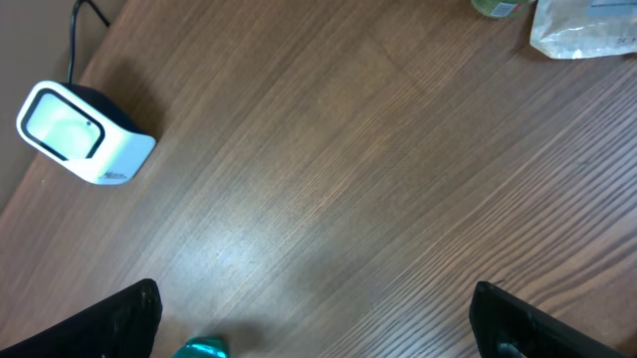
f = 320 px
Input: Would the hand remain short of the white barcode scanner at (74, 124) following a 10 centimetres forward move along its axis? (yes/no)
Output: Yes.
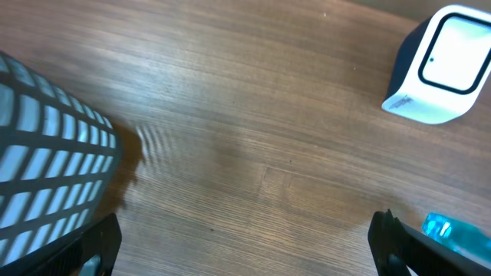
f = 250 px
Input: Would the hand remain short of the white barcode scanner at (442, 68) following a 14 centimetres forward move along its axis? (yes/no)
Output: Yes.
